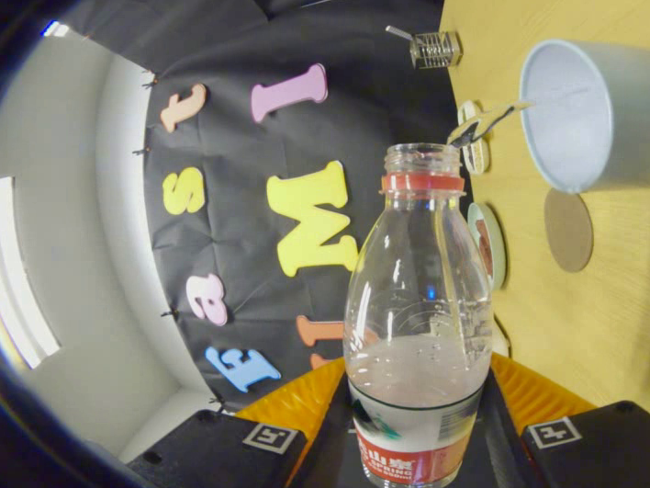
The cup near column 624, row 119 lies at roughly 48 mm from the camera.
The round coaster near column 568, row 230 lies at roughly 228 mm from the camera.
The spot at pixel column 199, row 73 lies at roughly 920 mm from the camera.
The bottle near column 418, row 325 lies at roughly 90 mm from the camera.
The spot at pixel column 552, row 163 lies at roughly 106 mm from the camera.
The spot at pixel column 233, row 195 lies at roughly 966 mm from the camera.
